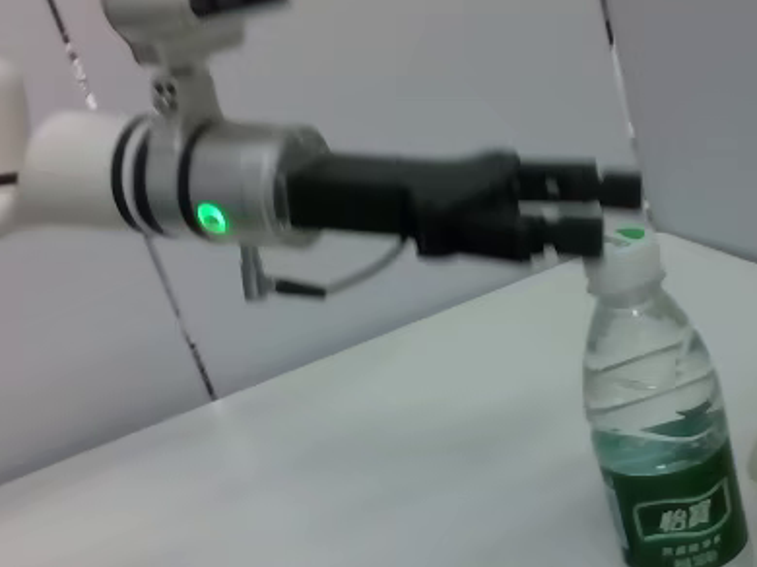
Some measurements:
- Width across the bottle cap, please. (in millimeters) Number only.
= 30
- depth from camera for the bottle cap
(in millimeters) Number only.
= 467
